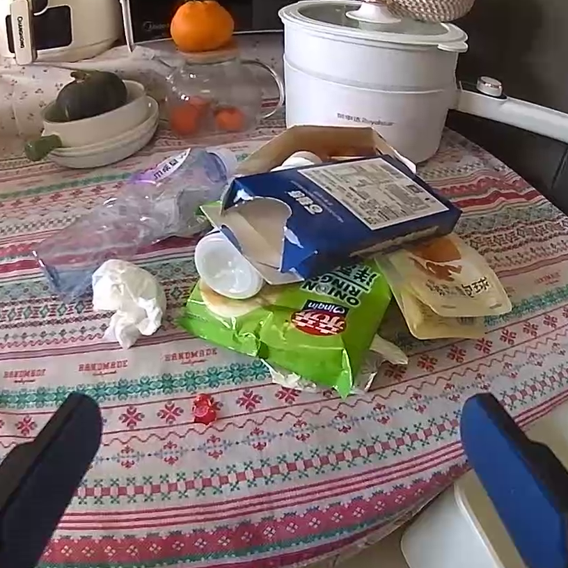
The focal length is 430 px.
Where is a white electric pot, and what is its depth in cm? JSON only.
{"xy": [361, 63], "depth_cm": 40.4}
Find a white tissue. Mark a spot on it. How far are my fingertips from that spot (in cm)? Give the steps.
Where the fingertips would meet: pixel (279, 389), depth ≈ 13.1 cm
White tissue: pixel (125, 289), depth ≈ 31.1 cm
Forward = object depth − fingertip depth = 31.1 − 13.1 = 18.0 cm
Right of the fingertips ≈ -11.7 cm
Down from the fingertips ≈ -2.6 cm
Straight-line distance = √(forward² + right² + down²) = √(18.0² + (-11.7)² + (-2.6)²) = 21.6 cm
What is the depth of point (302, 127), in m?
0.364
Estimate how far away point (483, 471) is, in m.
0.093
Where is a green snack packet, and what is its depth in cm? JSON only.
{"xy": [315, 327], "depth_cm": 26.7}
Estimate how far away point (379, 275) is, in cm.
30.3
